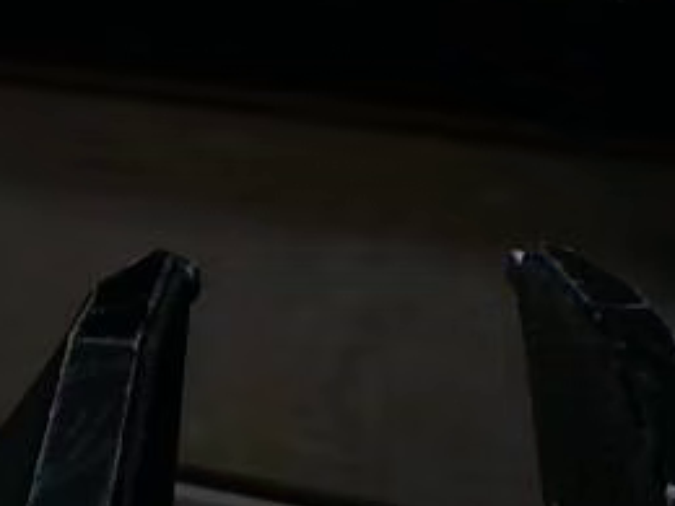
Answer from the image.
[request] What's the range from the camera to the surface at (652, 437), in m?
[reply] 0.080 m.
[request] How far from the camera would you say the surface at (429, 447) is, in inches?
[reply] 15.8 in.
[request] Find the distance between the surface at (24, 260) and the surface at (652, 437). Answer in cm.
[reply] 35.2 cm.
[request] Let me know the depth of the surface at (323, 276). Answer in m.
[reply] 0.368 m.
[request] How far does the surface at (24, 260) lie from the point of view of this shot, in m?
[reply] 0.401 m.
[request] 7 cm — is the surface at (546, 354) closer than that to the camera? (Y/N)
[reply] N.
